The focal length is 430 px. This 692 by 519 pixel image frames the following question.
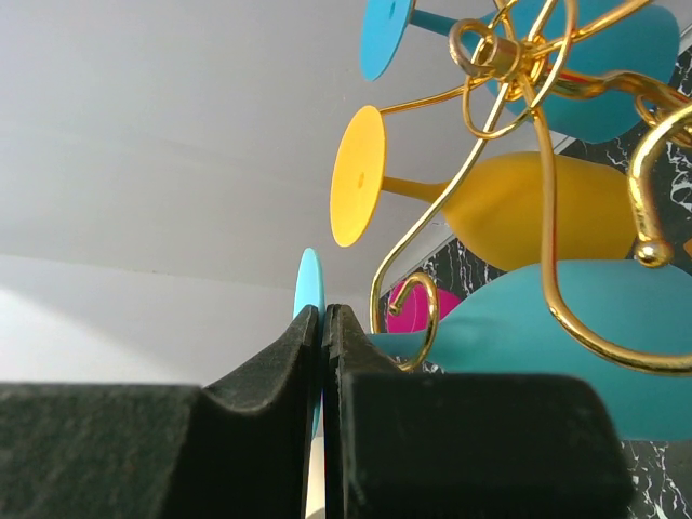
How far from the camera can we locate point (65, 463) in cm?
3.0

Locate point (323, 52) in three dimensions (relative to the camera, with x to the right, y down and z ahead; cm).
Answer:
(-2.6, -23.4, 46.9)

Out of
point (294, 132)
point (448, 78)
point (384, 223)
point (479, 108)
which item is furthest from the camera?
point (384, 223)

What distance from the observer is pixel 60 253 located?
2.805 ft

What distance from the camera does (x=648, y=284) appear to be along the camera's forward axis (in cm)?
17.1

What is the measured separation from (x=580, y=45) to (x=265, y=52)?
344mm

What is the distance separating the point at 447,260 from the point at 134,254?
62.3cm

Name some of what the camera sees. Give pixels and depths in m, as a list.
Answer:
- blue bowl [541, 324]: 0.163 m
- rack [519, 162]: 0.246 m

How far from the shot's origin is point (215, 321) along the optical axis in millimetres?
940

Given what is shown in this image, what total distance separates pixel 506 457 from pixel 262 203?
2.360 ft

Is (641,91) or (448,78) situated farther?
(448,78)

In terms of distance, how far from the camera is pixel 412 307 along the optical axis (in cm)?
56.9

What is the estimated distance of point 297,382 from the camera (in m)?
0.08

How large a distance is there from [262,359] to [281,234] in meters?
0.73

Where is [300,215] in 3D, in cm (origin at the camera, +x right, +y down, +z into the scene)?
(-8.3, -8.5, 75.5)

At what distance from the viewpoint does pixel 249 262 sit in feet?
2.97

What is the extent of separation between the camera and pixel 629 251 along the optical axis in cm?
25.6

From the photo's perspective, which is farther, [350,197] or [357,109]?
[357,109]
